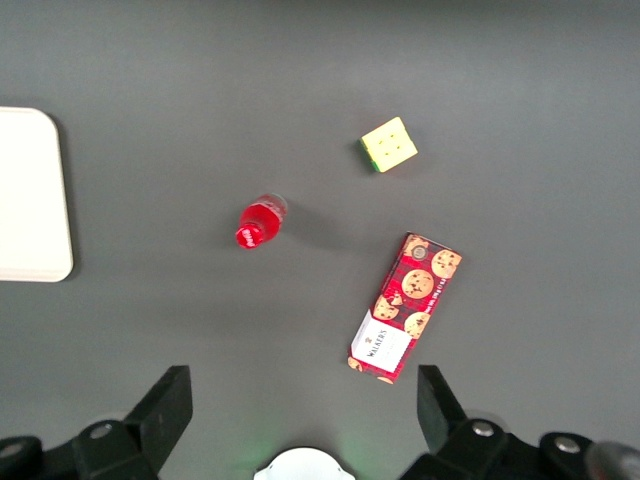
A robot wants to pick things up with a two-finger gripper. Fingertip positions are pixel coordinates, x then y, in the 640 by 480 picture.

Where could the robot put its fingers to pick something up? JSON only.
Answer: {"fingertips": [[362, 159], [409, 131]]}

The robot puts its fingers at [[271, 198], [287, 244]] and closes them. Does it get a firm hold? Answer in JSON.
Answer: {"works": false, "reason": "misses"}

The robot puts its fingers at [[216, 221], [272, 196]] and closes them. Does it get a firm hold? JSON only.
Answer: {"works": false, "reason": "slips"}

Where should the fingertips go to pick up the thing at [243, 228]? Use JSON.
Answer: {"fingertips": [[243, 204], [266, 255]]}

